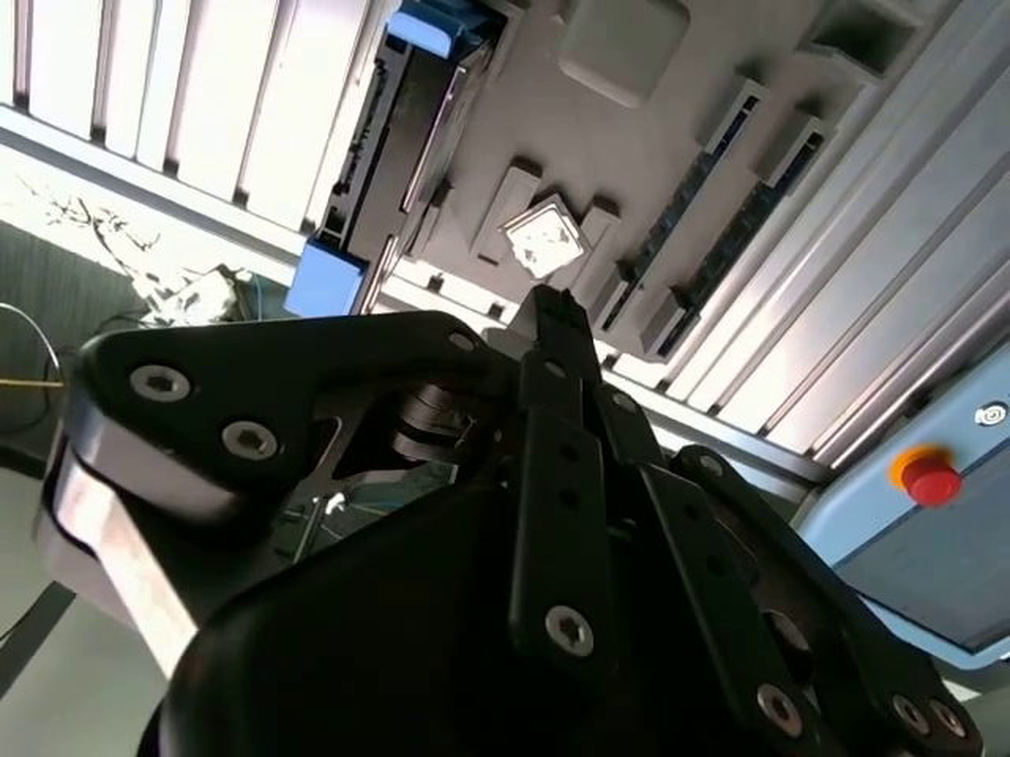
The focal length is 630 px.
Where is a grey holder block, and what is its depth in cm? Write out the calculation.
Pixel: (521, 182)
Edges: (485, 260), (529, 164)
Span in pixels = sqrt((529 - 485)**2 + (260 - 164)**2) = 106 px
True span ~ 5.6 cm
Depth = focal length * true span / span in pixels = 630 * 5.6 / 106 = 33.3 cm
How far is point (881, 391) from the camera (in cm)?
39.8
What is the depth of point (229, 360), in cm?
8.6
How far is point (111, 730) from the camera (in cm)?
112.2
